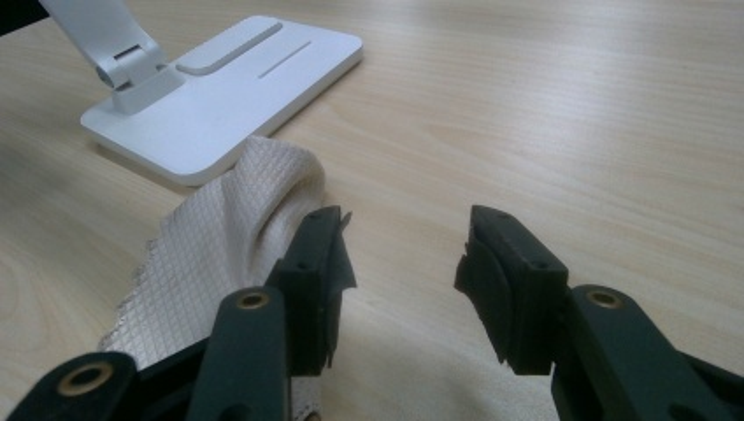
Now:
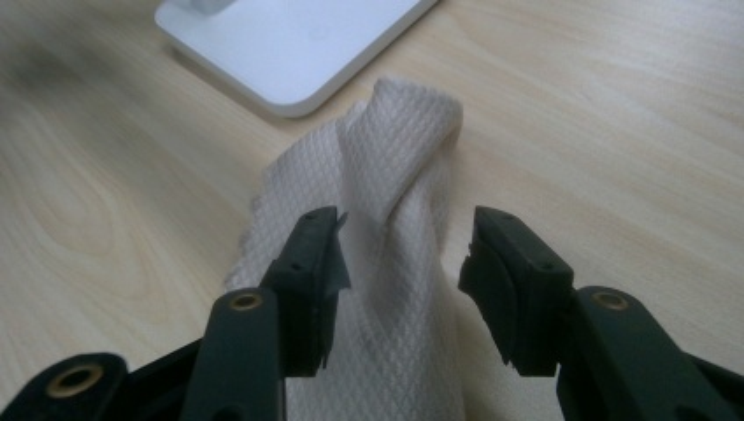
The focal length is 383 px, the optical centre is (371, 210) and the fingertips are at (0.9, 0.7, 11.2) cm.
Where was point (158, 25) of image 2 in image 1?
[83, 125]
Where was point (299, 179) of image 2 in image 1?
[190, 222]
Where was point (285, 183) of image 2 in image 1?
[178, 227]
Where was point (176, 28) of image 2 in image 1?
[99, 127]
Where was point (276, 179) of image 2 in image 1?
[171, 225]
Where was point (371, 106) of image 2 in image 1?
[240, 158]
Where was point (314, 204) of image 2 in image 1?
[205, 240]
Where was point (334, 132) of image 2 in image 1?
[219, 184]
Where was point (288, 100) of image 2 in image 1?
[191, 171]
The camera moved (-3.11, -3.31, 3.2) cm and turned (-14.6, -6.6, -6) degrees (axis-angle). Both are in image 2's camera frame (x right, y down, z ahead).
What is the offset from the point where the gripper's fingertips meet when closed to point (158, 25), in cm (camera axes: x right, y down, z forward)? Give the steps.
Match in image 1: (83, 125)
Lens distortion: small
With the camera's turn undone = (83, 125) rotated by (14.6, 6.6, 6) degrees = (138, -4)
Parallax in y = -4 - 25 = -29 px
Pixels from centre = -4 - 210 = -214 px
Depth = (focal length × move down - pixels from centre × move ahead) / parallax = (383 × (-3.31) - (-214) × 3.2) / (-29) = (-1267.73 - (-684.8)) / (-29) = -582.93 / (-29) = 20.1 cm
Right of the camera ≈ -11.2 cm
Down from the camera ≈ -9.9 cm
From the fingertips = (right, down, depth) - fingertips = (-11.2, -9.9, 20.1) - (0.9, 0.7, 11.2) = (-12.1, -10.6, 8.9) cm
Between the fingers? no
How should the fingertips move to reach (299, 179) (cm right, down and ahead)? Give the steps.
Match in image 1: (190, 222)
Lens distortion: small
With the camera's turn undone = (190, 222) rotated by (14.6, 6.6, 6) degrees = (242, 108)
Parallax in y = 108 - 179 = -71 px
Pixels from centre = 108 - 210 = -102 px
Depth = (focal length × move down - pixels from centre × move ahead) / parallax = (383 × (-3.31) - (-102) × 3.2) / (-71) = (-1267.73 - (-326.4)) / (-71) = -941.33 / (-71) = 13.3 cm
Right of the camera = (x - centre x) × depth / focal length = (299 - 371) × 13.3 / 383 = -2.5 cm
Down from the camera = (y - centre y) × depth / focal length = (179 - 210) × 13.3 / 383 = -1.1 cm
From the fingertips = (right, down, depth) - fingertips = (-2.5, -1.1, 13.3) - (0.9, 0.7, 11.2) = (-3.4, -1.8, 2.1) cm
Between the fingers? no
